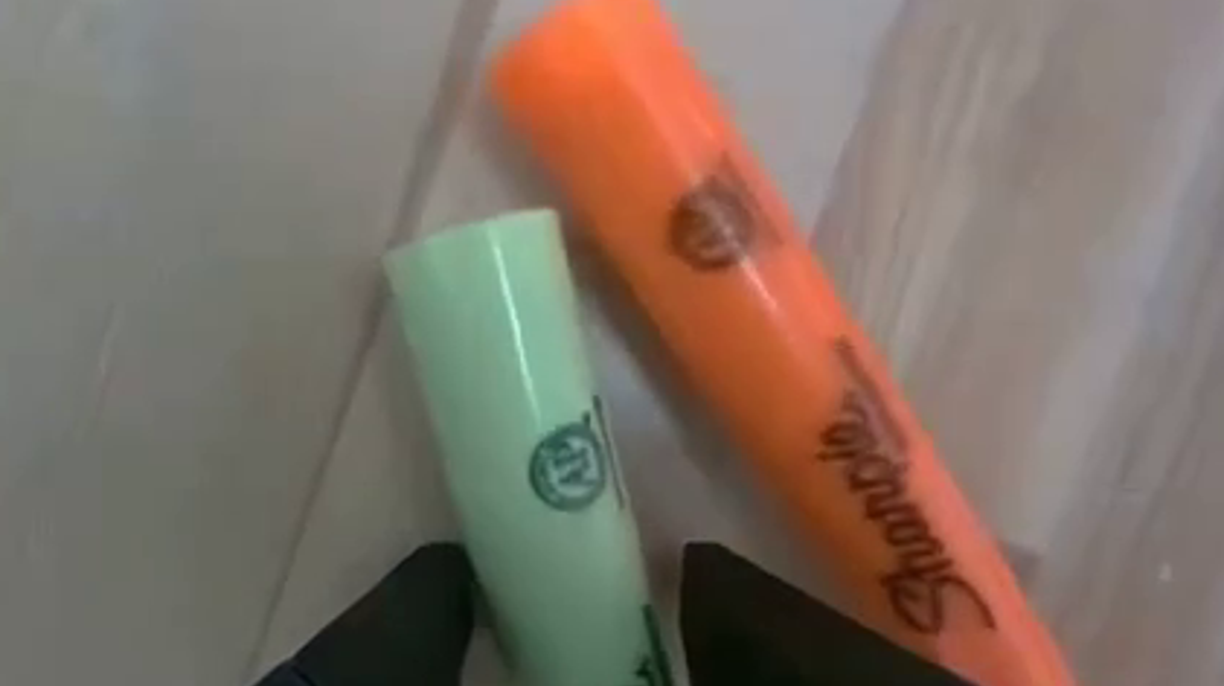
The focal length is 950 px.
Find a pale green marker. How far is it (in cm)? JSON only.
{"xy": [484, 277], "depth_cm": 8.3}
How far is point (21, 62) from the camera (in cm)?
8.9
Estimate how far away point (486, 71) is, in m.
0.09
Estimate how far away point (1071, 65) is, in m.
0.10
